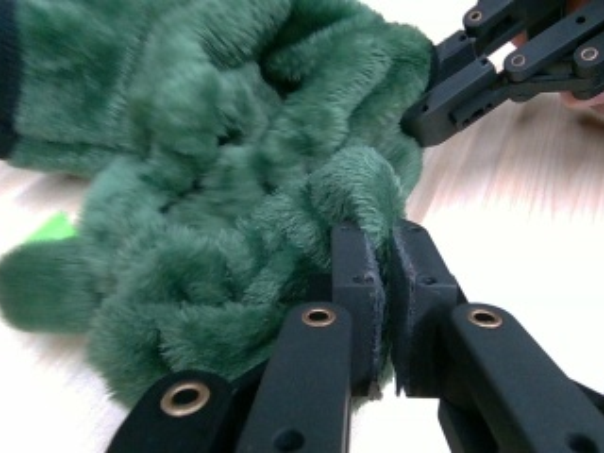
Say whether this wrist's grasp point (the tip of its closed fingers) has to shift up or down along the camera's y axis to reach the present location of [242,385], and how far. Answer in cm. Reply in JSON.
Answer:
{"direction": "down", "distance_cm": 1.7}

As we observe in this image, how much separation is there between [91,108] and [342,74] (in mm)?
83

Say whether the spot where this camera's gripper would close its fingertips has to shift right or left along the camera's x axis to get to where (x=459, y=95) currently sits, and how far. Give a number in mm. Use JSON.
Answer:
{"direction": "right", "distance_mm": 41}

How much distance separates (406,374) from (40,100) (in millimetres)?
133

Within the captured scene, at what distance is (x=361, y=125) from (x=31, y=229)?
0.133 metres

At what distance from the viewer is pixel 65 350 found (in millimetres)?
143

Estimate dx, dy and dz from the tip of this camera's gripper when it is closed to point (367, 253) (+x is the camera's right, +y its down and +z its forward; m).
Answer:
(-0.006, -0.001, -0.022)

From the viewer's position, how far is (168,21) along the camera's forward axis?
111mm

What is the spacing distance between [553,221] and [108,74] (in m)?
0.199

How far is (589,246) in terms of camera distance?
0.606 ft

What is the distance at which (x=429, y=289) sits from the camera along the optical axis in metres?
0.075

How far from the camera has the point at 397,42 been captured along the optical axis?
15.2 centimetres

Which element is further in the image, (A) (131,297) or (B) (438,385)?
(A) (131,297)

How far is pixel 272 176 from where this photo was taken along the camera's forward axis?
5.11 inches

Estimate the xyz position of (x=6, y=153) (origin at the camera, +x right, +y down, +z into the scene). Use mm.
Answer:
(-94, -23, 140)

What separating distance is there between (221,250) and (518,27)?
163 millimetres

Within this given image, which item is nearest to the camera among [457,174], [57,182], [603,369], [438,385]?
[438,385]

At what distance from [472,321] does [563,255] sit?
14.7cm

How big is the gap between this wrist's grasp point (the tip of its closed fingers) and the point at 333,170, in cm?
2.8

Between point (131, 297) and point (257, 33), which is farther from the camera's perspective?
point (257, 33)

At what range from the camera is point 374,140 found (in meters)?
0.159

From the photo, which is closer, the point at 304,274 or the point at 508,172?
the point at 304,274

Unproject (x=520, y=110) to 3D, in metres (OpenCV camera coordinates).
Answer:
(0.132, -0.071, 0.236)

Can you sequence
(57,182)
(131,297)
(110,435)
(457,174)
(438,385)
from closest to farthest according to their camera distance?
(438,385)
(131,297)
(110,435)
(57,182)
(457,174)

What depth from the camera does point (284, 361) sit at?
6.2cm

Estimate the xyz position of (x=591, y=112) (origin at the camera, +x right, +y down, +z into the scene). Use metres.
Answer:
(0.184, -0.073, 0.242)

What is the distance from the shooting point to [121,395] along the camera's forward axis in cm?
9.7
